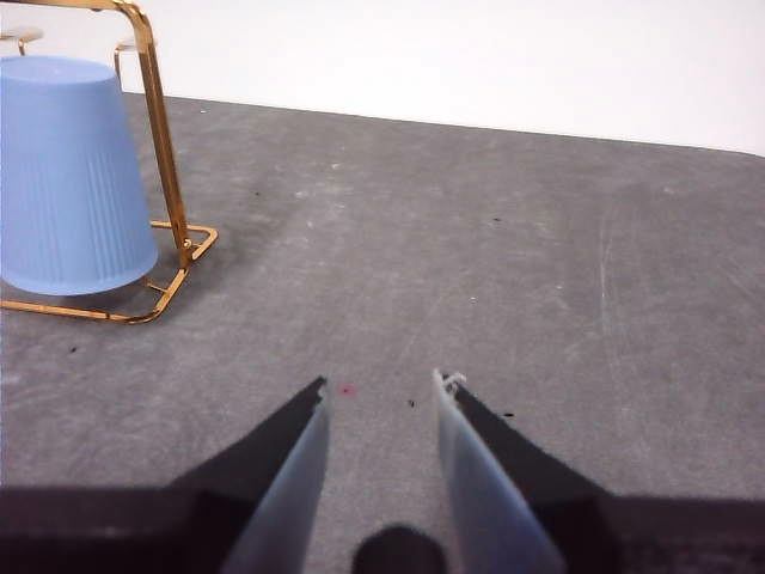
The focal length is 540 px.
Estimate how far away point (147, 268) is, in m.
0.318
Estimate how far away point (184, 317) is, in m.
0.341
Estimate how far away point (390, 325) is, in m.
0.350
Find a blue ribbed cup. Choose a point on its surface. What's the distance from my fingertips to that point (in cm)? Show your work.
Where the fingertips would meet: pixel (391, 389), depth ≈ 13.4 cm
Blue ribbed cup: pixel (75, 230), depth ≈ 27.5 cm
Ahead = object depth - fingertip depth = 27.5 - 13.4 = 14.1 cm
Right of the fingertips ≈ -16.0 cm
Down from the fingertips ≈ -5.4 cm
Total distance = √(ahead² + right² + down²) = √(14.1² + (-16.0)² + (-5.4)²) = 22.0 cm
